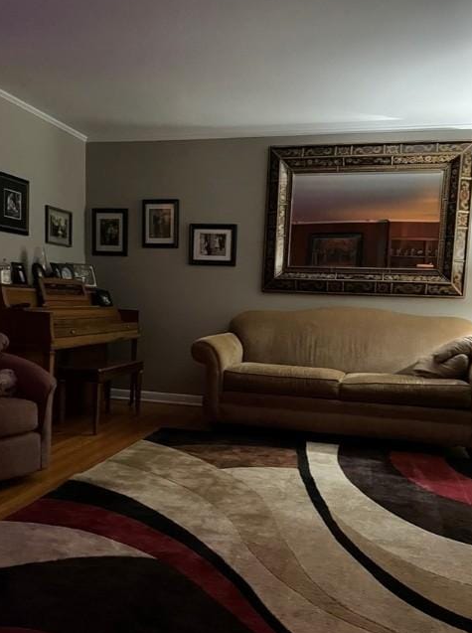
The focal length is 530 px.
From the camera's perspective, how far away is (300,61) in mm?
3301

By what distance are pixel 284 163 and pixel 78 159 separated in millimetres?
1933

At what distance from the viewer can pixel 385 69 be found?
3.37m

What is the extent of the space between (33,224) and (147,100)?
4.43 ft

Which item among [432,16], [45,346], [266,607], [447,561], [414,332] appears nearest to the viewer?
[266,607]

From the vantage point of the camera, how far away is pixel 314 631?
1.59 metres

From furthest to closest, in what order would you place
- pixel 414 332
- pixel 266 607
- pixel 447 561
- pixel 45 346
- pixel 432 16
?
pixel 414 332, pixel 45 346, pixel 432 16, pixel 447 561, pixel 266 607

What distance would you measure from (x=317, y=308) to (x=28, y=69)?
9.22 ft

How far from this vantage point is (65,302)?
4.15 m

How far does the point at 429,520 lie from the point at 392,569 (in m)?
0.57

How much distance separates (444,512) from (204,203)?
131 inches

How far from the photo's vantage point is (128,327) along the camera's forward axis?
4.57m

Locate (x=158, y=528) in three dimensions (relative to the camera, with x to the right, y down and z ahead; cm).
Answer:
(-33, 91, 225)

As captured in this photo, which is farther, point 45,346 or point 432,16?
point 45,346

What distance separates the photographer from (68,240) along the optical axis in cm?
489

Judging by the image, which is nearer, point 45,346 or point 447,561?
point 447,561

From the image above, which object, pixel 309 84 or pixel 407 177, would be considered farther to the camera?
pixel 407 177

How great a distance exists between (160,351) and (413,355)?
7.43 ft

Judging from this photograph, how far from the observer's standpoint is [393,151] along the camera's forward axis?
4.48m

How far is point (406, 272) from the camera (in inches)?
176

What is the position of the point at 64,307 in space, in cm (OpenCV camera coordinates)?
(-132, -7, 407)

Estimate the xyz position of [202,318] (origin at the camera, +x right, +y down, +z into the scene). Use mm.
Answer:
(-314, 21, 4945)

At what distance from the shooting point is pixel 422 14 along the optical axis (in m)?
2.71
